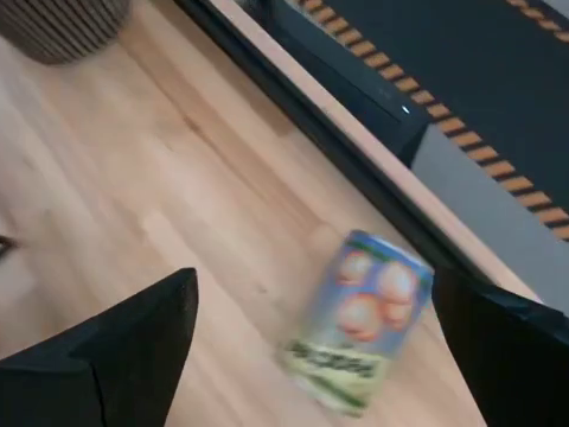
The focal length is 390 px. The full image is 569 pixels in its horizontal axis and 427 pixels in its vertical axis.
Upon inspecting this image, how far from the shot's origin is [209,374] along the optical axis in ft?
0.943

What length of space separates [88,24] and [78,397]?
37.5 cm

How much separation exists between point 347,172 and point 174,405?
0.221 meters

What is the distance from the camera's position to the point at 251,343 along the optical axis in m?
0.290

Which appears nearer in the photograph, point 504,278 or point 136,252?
point 504,278

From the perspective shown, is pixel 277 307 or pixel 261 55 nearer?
pixel 277 307

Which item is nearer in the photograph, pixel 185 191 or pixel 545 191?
pixel 185 191

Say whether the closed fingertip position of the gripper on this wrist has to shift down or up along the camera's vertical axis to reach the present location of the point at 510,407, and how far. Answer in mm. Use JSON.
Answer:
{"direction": "down", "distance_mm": 20}

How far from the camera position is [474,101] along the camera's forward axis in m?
1.161

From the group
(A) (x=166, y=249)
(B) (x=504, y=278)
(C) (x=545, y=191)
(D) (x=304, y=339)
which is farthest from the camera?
(C) (x=545, y=191)

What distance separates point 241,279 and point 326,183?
0.103 m

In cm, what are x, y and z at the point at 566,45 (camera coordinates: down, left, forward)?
(-51.6, -86.6, 116.8)

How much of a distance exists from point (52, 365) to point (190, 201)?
27.4 cm

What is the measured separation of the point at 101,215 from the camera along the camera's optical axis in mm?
331

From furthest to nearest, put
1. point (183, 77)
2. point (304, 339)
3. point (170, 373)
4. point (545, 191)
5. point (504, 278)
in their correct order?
point (545, 191) → point (183, 77) → point (504, 278) → point (304, 339) → point (170, 373)

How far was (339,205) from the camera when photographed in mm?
308

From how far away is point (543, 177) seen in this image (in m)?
1.076

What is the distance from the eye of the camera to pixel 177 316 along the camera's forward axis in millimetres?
88

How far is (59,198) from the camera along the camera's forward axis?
0.340 meters

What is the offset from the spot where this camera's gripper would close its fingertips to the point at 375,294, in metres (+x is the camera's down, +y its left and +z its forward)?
(0.030, -0.044, 0.122)

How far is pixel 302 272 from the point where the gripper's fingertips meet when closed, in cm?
19.1

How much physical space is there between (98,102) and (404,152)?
283 mm

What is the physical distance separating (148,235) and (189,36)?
193 millimetres

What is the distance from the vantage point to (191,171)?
33.0cm

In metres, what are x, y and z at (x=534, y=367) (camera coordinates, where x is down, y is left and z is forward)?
(0.028, -0.046, 0.070)

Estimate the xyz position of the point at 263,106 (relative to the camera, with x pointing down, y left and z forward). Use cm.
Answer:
(-9.4, 1.8, 33.7)

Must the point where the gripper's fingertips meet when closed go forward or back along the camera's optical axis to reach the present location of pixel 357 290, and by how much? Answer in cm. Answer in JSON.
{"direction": "forward", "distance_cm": 12.5}
